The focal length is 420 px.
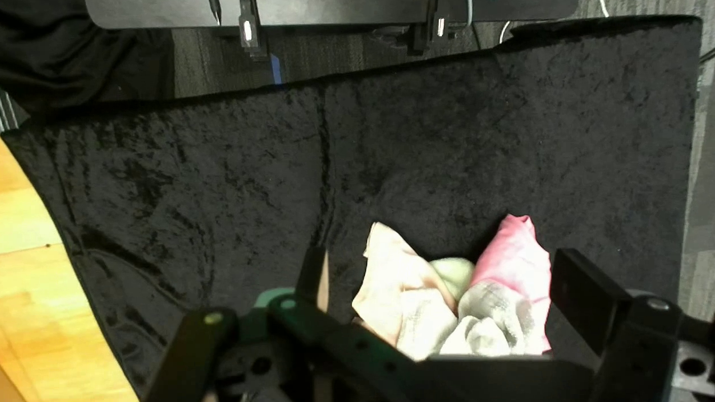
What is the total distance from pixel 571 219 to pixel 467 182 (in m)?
0.169

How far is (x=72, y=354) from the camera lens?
23.39 inches

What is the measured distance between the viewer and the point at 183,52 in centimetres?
140.9

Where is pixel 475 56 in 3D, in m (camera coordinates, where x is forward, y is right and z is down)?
(0.537, 0.151, -0.184)

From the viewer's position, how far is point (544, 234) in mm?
606

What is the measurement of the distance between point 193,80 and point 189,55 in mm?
81

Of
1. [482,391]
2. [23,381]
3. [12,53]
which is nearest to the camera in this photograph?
[482,391]

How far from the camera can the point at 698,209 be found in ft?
5.291

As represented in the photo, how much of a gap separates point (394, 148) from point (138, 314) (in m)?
0.422

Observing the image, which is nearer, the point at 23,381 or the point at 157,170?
the point at 157,170

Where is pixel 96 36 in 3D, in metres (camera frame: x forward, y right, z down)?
(1.351, -0.832, -0.523)

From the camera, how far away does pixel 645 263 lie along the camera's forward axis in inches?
24.94

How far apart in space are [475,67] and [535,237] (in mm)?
258

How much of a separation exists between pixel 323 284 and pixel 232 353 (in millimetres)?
39

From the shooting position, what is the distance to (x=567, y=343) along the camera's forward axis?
667 millimetres

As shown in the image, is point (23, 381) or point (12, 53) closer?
point (23, 381)

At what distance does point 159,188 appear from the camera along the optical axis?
0.542m

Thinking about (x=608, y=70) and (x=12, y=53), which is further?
(x=12, y=53)

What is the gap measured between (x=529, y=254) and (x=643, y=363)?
49.7 cm

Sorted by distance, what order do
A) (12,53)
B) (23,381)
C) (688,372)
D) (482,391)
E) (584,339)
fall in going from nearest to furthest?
1. (482,391)
2. (688,372)
3. (584,339)
4. (23,381)
5. (12,53)

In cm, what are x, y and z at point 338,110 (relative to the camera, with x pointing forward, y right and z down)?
(53.5, -2.5, -11.6)

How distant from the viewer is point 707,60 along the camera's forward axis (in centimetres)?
142.5

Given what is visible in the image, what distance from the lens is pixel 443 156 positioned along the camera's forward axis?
562 millimetres
